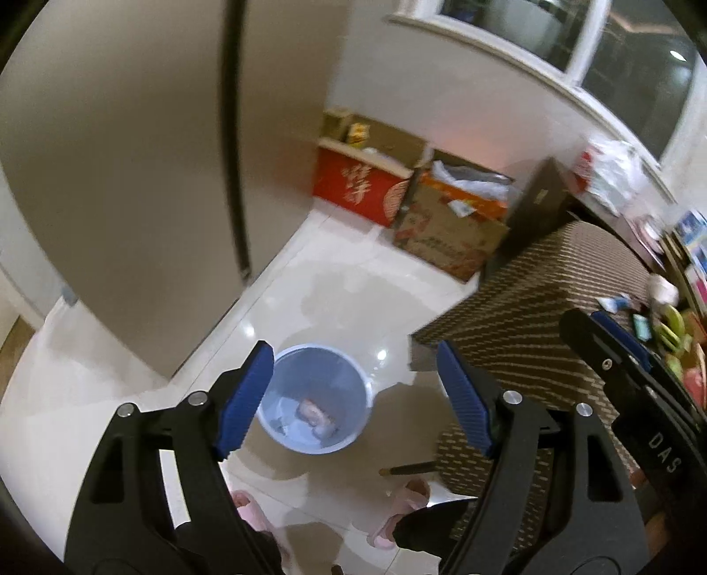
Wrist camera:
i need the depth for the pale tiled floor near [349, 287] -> 104.4cm
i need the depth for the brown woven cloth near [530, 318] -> 24.8cm
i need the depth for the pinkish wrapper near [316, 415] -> 68.3cm
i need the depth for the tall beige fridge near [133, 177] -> 31.3cm
